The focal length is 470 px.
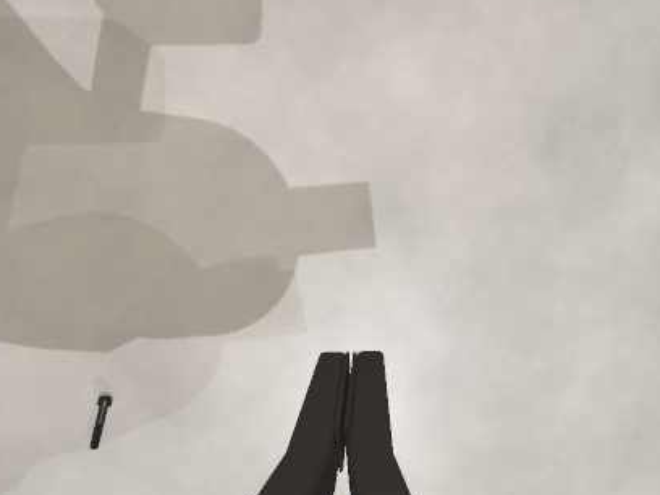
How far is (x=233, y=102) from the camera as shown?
18.9cm

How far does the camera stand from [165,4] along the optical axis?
0.19 m

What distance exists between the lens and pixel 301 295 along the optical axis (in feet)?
0.63

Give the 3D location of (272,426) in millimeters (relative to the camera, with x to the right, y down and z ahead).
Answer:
(-22, 73, 192)

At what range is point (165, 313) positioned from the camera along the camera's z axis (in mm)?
188

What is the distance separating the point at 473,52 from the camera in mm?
195

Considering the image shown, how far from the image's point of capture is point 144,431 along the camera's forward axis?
7.42 inches

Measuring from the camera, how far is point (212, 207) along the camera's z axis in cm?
18.9

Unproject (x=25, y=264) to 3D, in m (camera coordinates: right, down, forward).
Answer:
(-0.106, 0.007, 0.185)

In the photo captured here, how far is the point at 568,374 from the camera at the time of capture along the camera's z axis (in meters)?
0.20
